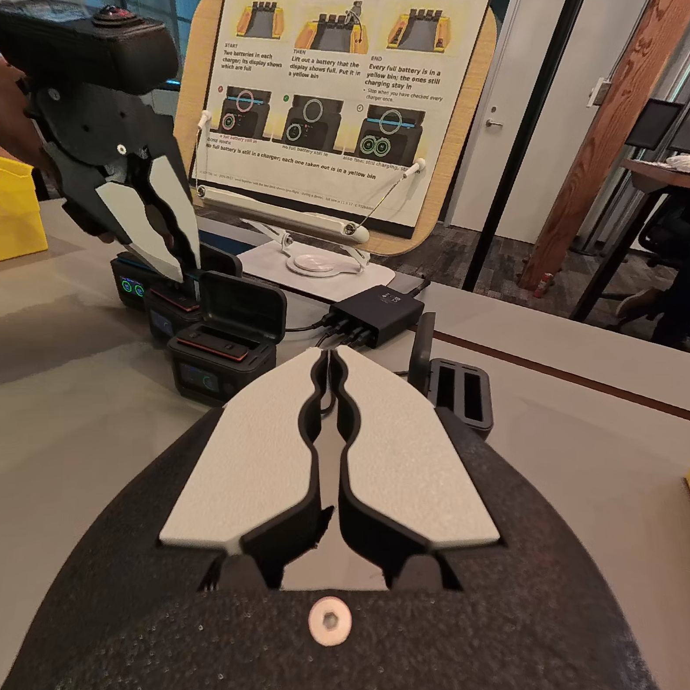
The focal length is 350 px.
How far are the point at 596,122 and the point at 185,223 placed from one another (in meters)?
2.562

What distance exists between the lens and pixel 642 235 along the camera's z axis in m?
2.116

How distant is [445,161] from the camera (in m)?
0.362

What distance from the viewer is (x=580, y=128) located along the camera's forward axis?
3154 mm

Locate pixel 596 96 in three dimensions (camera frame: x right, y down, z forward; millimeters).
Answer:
(1311, -1281, 2025)

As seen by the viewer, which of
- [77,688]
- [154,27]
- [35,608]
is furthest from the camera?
[154,27]

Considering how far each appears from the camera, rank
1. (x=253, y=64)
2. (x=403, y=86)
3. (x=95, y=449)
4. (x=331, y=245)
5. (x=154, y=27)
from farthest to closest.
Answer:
(x=331, y=245) → (x=253, y=64) → (x=403, y=86) → (x=95, y=449) → (x=154, y=27)

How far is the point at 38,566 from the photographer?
0.548ft

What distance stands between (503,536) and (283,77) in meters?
0.478

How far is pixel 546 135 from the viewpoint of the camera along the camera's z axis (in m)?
3.239

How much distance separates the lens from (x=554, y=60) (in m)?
1.201

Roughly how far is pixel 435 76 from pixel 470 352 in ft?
0.896

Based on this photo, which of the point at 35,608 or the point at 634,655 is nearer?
the point at 634,655

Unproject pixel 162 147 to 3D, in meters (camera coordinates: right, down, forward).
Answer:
(-0.146, -0.155, 0.288)

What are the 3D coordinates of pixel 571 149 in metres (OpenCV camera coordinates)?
(1.911, -1.631, 3.229)

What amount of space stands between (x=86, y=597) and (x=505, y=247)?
3854 mm

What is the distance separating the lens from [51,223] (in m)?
0.571

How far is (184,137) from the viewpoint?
44.4 centimetres

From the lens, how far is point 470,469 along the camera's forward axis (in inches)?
3.01

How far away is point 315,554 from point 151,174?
30.0cm

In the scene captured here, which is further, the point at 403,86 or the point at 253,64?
the point at 253,64

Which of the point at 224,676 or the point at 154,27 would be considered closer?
the point at 224,676

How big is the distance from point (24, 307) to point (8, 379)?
0.422ft
